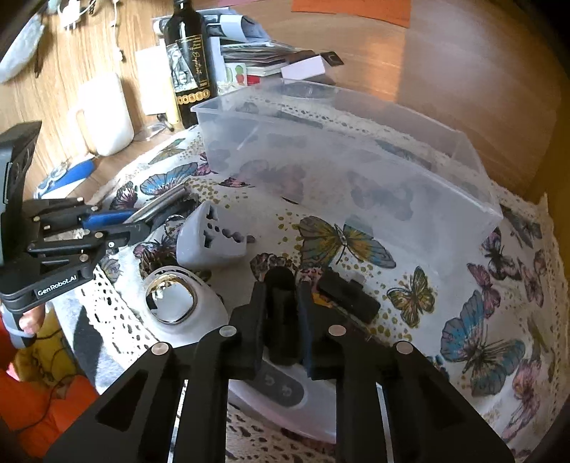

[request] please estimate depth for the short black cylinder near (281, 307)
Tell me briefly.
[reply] Somewhere near 0.114 m.
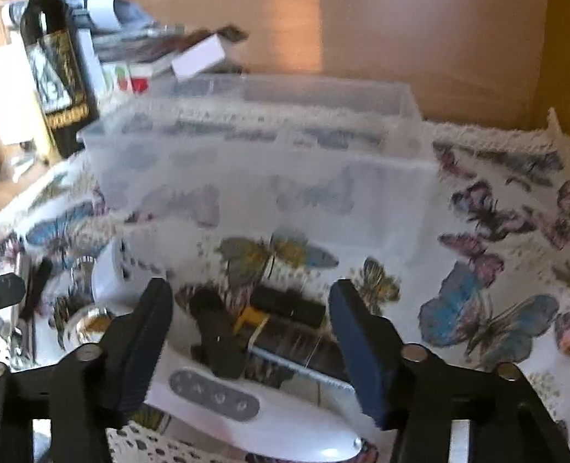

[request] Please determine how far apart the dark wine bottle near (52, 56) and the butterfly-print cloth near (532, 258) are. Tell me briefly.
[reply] Approximately 0.502 m.
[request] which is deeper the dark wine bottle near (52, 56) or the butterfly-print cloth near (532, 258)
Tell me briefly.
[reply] the dark wine bottle
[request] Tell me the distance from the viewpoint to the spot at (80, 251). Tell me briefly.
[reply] Roughly 0.227 m.
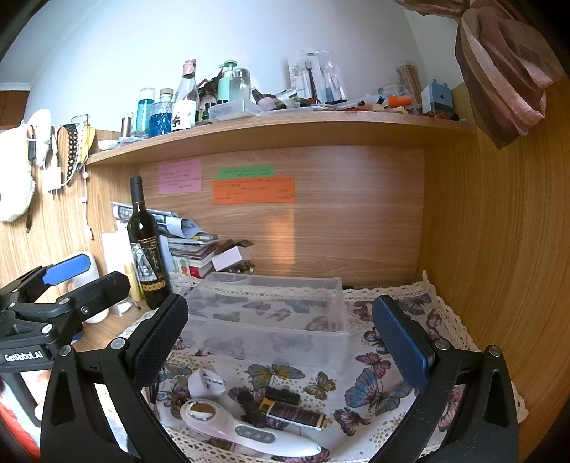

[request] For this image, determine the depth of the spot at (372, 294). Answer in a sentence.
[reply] It's roughly 0.439 m from the lens.
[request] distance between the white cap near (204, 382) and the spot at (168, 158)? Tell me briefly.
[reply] approx 0.520 m
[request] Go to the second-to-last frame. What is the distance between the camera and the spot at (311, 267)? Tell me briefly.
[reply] Around 0.214 m.
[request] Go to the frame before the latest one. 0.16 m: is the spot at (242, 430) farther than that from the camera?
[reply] no
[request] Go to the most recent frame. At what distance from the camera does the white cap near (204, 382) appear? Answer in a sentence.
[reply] The depth is 0.201 m.
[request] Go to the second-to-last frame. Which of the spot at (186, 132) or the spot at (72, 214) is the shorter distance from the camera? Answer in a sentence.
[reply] It looks like the spot at (72, 214) is nearer.
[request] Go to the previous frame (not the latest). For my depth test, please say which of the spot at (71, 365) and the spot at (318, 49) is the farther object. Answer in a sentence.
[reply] The farther one is the spot at (318, 49).
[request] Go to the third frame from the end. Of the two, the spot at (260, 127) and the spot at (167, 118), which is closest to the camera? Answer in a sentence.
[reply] The spot at (260, 127) sits closer.
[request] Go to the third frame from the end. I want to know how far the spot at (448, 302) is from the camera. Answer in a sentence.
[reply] Its depth is about 0.124 m.
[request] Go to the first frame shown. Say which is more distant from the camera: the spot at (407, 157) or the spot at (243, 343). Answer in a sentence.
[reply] The spot at (407, 157) is deeper.
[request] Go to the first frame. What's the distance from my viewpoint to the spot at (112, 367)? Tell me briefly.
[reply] About 0.092 m.
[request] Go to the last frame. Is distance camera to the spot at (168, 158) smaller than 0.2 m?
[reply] no
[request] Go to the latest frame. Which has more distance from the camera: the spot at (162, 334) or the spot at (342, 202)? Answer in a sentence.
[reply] The spot at (342, 202) is the farther one.
